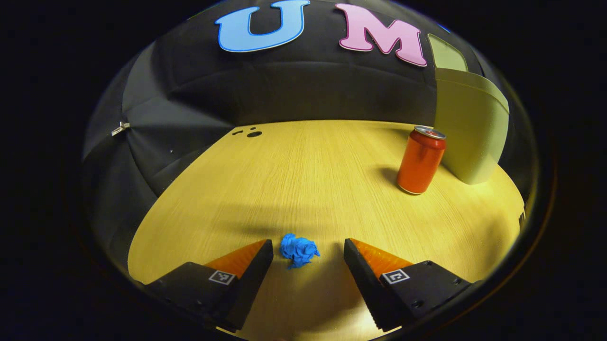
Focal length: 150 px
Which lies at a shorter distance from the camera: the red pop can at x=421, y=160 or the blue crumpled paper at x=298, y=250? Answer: blue crumpled paper
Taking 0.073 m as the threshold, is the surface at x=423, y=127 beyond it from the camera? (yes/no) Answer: Yes
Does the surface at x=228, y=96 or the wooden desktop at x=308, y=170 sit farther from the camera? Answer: surface at x=228, y=96
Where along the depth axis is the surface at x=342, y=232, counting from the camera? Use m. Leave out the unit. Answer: 0.169
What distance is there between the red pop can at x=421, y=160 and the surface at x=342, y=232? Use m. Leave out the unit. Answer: 0.160
